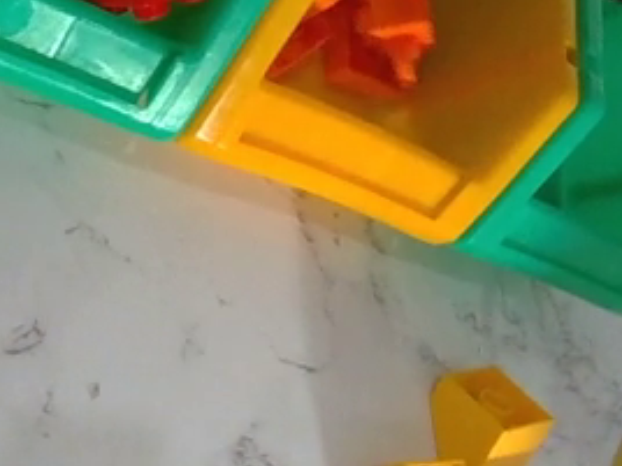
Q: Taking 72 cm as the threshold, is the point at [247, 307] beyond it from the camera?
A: Nope
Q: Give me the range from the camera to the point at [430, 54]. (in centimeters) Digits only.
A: 35.7
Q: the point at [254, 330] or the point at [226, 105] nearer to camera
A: point at [226, 105]
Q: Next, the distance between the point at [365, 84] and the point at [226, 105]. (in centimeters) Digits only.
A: 9.6
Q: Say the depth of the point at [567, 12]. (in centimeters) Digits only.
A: 32.3
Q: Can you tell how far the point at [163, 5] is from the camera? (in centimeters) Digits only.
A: 23.2
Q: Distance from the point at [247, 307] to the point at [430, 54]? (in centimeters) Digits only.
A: 12.4
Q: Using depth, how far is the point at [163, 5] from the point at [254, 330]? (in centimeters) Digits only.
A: 12.2
